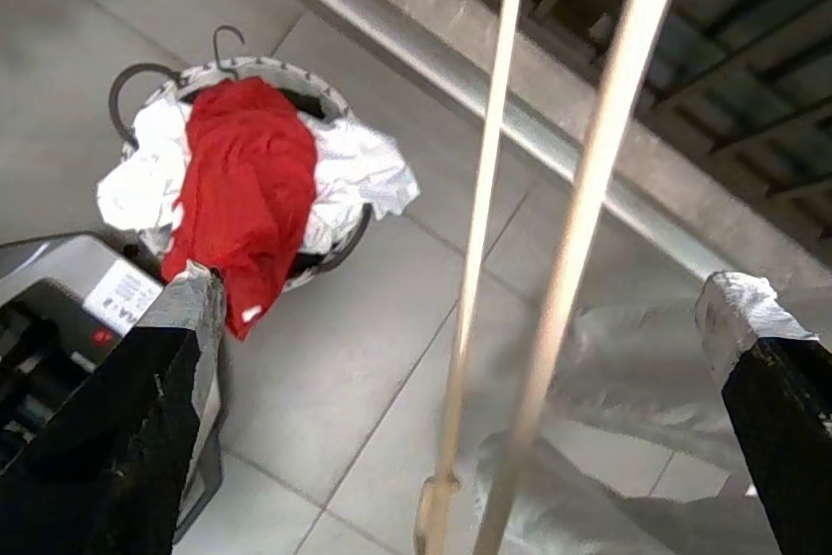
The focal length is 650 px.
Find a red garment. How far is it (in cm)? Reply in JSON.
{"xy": [247, 197], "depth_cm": 98.1}
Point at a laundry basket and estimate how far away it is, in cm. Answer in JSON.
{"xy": [309, 92], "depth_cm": 106.2}
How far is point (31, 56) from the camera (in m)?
1.302
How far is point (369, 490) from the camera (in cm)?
142.2
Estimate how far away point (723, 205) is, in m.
1.223
